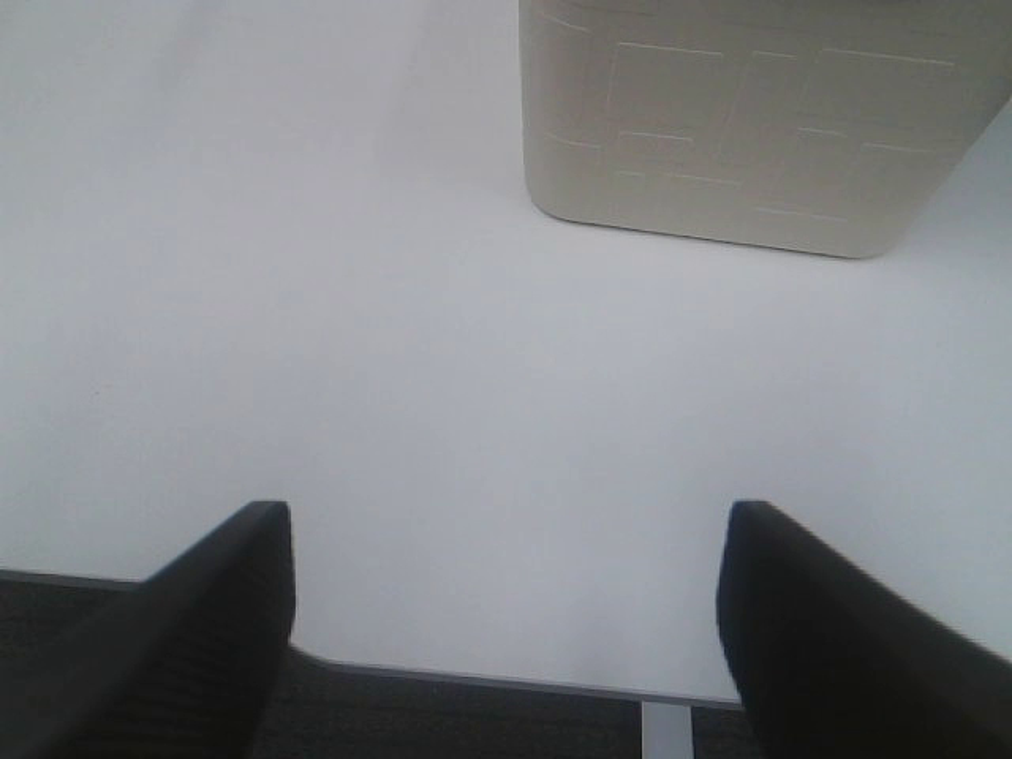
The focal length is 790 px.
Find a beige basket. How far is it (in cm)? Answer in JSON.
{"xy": [743, 128], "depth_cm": 34.6}
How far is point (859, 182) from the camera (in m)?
0.361
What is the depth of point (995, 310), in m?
0.398
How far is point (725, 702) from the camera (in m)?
0.290
